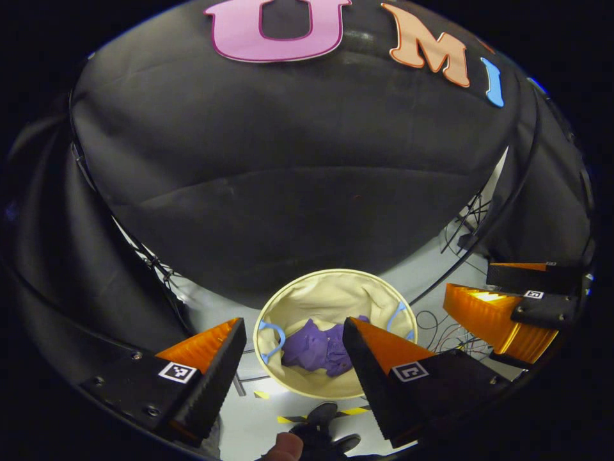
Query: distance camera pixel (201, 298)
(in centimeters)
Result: 77.5 cm or so.
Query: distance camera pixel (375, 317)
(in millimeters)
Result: 490 mm or so.
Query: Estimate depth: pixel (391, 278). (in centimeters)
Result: Depth: 94.7 cm.
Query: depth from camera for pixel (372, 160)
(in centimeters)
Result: I'd estimate 41.0 cm.
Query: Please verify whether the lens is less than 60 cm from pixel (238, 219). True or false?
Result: True.
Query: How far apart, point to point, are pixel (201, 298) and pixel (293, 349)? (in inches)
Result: Just about 19.5 in.
